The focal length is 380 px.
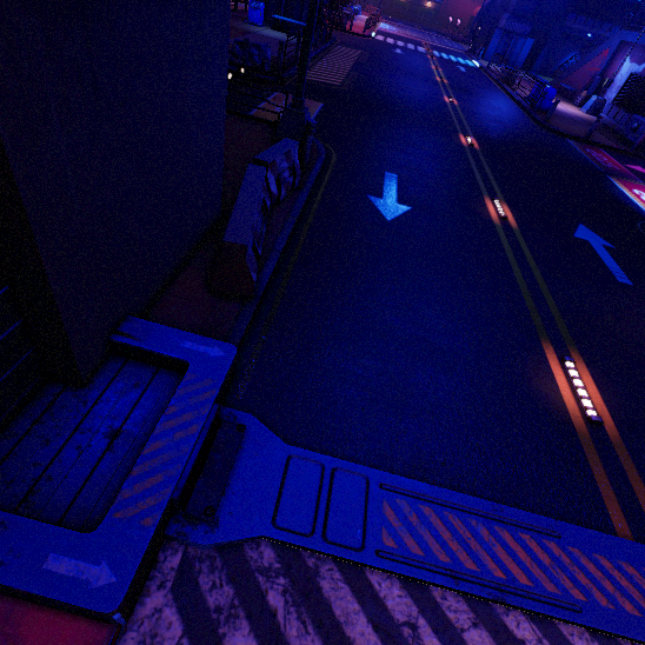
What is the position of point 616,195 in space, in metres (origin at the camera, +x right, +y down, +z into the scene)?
(10.51, -4.55, 13.83)

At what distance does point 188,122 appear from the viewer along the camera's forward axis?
4.38 meters

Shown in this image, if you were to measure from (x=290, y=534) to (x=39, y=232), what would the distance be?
313 centimetres

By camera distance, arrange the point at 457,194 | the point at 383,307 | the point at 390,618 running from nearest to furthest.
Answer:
1. the point at 390,618
2. the point at 383,307
3. the point at 457,194

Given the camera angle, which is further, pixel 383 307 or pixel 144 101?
pixel 383 307

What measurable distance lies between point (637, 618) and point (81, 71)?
6425 millimetres

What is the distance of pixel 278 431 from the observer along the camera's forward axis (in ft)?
13.5

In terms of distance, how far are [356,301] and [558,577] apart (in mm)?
4012

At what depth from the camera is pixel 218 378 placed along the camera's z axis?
3896mm

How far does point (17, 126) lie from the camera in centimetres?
219

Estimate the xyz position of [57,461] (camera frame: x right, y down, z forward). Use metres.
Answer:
(-2.30, 1.20, 3.19)

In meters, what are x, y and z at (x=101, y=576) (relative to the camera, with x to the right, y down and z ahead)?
(-1.51, 1.73, 2.54)

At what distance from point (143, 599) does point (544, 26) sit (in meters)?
53.8

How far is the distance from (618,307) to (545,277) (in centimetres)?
148

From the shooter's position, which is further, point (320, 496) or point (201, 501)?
point (320, 496)

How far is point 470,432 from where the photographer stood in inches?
185

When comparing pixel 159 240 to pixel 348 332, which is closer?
pixel 159 240

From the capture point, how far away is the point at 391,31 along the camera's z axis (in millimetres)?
44552

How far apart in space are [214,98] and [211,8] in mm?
960

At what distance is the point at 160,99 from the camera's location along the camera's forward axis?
364cm

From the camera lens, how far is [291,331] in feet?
17.2

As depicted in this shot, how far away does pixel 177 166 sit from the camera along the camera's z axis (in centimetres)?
439

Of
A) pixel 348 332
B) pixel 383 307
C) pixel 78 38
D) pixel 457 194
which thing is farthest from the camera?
pixel 457 194
